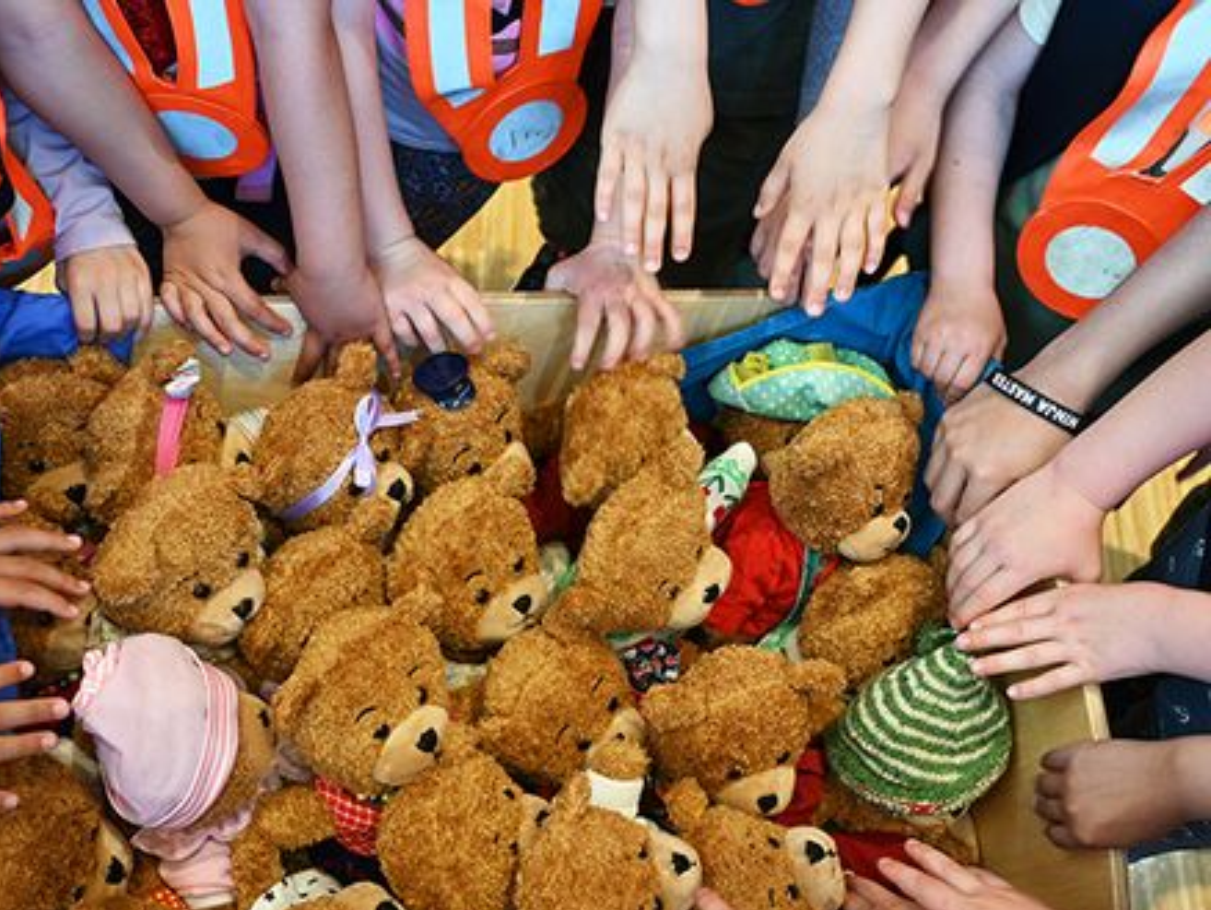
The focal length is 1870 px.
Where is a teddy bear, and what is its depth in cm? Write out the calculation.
Location: (178, 756)
Endpoints: (134, 634), (230, 905)
Size in the image = √((230 - 134)² + (905 - 634)²) = 288 px
Physical size ≈ 18.1 cm
Distance from the camera = focal length × physical size / size in the image = 1870 × 18.1 / 288 = 117.5 cm
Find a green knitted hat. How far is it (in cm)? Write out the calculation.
Location: (924, 734)
Endpoints: (852, 789), (988, 684)
Size in the image = √((988 - 852)² + (789 - 684)²) = 172 px
Physical size ≈ 11.3 cm
Distance from the camera = focal length × physical size / size in the image = 1870 × 11.3 / 172 = 122.9 cm
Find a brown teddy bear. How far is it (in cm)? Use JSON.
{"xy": [601, 878], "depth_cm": 114.8}
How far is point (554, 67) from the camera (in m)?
1.35
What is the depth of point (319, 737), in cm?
117.6
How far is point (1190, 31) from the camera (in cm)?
122.0
